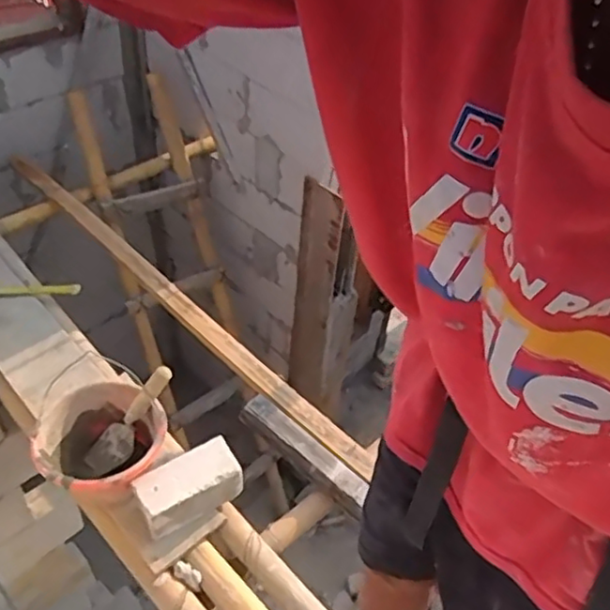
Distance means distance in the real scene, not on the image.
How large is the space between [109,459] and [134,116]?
1.405 meters

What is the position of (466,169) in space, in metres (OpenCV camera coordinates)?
(0.065, -0.054, 0.252)

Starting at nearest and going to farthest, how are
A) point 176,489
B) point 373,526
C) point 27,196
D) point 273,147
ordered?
point 373,526 < point 176,489 < point 273,147 < point 27,196

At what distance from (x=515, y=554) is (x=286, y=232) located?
1.762 m

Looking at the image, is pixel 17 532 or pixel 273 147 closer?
pixel 17 532

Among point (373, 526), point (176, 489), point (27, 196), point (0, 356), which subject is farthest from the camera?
point (27, 196)

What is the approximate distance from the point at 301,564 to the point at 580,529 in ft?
8.254

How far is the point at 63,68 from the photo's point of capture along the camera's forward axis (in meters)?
2.012

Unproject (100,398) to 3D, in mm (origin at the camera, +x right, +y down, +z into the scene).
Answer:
(-415, 190, 1282)

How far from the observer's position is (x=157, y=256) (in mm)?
2782

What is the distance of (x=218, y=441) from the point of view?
1.258 meters

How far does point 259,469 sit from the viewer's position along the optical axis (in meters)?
2.709

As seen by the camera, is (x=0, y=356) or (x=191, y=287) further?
(x=191, y=287)

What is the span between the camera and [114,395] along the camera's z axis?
51.02 inches

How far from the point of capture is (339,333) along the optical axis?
7.867ft

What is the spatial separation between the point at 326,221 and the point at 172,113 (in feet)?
2.194

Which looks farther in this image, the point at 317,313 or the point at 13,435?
the point at 317,313

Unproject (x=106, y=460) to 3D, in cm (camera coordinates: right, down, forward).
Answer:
(-41.3, 32.3, 131.0)

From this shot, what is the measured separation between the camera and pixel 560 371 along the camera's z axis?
23.5cm

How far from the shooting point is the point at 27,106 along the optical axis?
2029 mm

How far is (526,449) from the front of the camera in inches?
11.37

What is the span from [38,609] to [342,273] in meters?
1.467

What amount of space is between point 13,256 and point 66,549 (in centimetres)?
94.5
